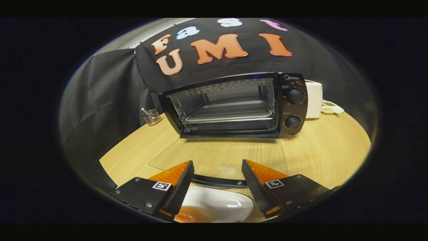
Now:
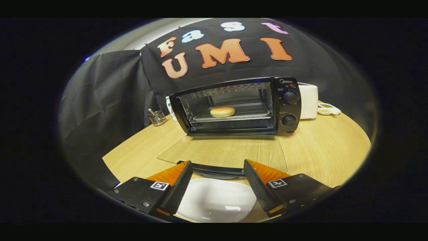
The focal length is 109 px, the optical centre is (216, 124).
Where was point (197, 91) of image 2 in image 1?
[190, 88]
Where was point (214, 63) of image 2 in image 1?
[210, 58]
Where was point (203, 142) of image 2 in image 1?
[197, 145]
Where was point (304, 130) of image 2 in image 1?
[307, 131]
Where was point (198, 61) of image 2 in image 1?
[193, 57]
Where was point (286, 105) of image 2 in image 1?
[291, 105]
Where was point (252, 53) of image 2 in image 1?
[250, 48]
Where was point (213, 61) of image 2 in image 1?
[209, 57]
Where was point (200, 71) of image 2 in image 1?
[196, 67]
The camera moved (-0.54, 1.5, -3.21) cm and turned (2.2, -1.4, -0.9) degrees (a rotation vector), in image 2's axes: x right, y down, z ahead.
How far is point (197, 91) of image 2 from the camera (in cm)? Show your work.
In image 1: (190, 88)
Lens distortion: too large to triangulate
Depth by eye ≈ 27.5 cm
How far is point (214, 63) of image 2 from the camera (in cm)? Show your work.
In image 1: (210, 58)
Lens distortion: too large to triangulate
Depth by eye ≈ 80.1 cm
